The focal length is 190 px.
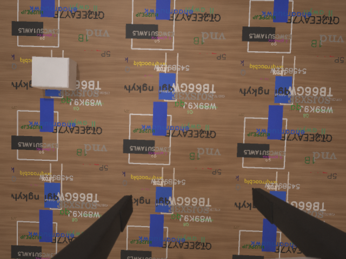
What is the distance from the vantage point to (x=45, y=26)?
10.37 inches

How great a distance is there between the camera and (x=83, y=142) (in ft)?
0.880

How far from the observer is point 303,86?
260 millimetres

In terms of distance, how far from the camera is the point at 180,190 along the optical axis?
268mm

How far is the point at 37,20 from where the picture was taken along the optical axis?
26.3 cm

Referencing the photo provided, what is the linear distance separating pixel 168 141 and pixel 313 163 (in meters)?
0.200

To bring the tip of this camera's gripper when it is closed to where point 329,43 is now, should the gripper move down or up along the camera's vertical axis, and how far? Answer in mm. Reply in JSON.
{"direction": "up", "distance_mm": 172}

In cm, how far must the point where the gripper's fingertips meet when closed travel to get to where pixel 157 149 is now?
12.2

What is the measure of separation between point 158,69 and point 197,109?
0.076 meters

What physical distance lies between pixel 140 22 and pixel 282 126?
0.786 feet

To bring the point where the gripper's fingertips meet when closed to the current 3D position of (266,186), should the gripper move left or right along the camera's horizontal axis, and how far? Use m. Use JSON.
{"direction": "right", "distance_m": 0.113}

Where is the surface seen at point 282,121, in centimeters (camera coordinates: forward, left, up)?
(26.2, -14.8, 1.1)

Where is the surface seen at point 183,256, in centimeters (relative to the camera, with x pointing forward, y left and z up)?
(27.1, -1.5, -17.9)

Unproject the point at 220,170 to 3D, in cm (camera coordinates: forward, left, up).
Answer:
(26.6, -6.5, -5.7)

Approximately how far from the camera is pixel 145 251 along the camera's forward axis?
0.272 m

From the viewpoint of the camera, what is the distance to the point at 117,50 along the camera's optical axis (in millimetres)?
263

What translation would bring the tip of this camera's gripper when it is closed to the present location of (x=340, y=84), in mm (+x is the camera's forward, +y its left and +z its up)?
(105, -210, 117)

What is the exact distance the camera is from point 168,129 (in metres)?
0.265

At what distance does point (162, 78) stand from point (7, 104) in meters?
0.219

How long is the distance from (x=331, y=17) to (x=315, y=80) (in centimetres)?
8.6

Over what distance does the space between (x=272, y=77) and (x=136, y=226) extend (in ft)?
0.912

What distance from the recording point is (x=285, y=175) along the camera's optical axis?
0.265m
